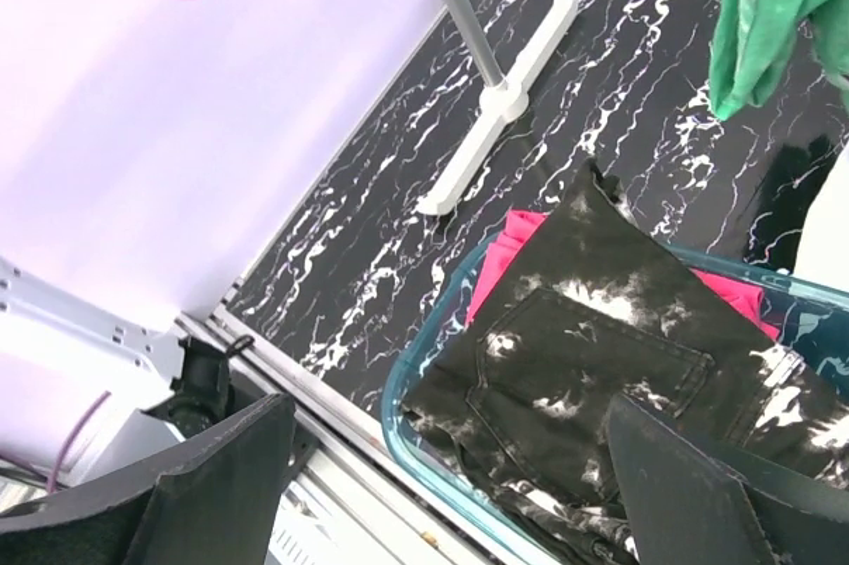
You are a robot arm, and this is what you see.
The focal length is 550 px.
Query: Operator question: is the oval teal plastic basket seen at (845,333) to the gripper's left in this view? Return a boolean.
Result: false
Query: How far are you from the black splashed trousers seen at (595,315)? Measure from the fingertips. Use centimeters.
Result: I estimate 25.6 centimeters.
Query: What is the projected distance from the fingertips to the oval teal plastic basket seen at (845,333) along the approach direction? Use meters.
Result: Something like 0.145 meters.
